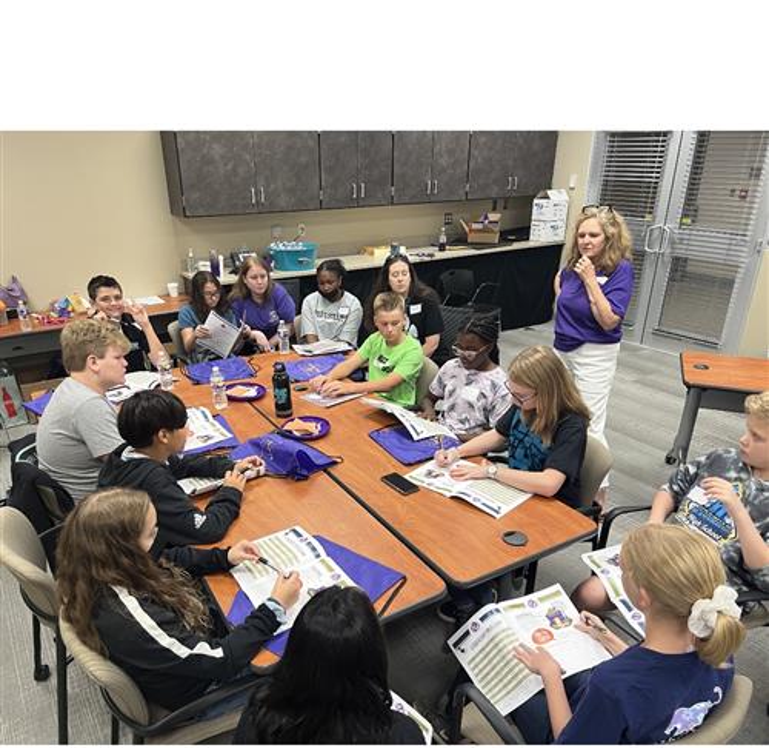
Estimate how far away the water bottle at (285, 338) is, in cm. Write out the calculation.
Edge pixels: (284, 321), (284, 352)
Real size parallel to the image plane ~ 20.0 cm
Size in pixels = 352 - 321 = 31 px
Focal length ~ 550 px
Distance from the camera = focal length * real size / size in pixels = 550 * 20.0 / 31 = 354.8 cm
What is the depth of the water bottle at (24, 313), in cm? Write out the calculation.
Edge pixels: (20, 299), (27, 332)
Real size parallel to the image plane ~ 24.2 cm
Size in pixels = sqrt((27 - 20)**2 + (332 - 299)**2) = 34 px
Distance from the camera = focal length * real size / size in pixels = 550 * 24.2 / 34 = 391.5 cm
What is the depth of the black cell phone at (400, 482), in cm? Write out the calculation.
Edge pixels: (386, 474), (414, 493)
Real size parallel to the image plane ~ 11.9 cm
Size in pixels = sqrt((414 - 386)**2 + (493 - 474)**2) = 34 px
Distance from the camera = focal length * real size / size in pixels = 550 * 11.9 / 34 = 192.5 cm
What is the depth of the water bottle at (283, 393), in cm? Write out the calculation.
Edge pixels: (279, 361), (284, 418)
Real size parallel to the image plane ~ 25.9 cm
Size in pixels = sqrt((284 - 279)**2 + (418 - 361)**2) = 57 px
Distance from the camera = focal length * real size / size in pixels = 550 * 25.9 / 57 = 249.9 cm
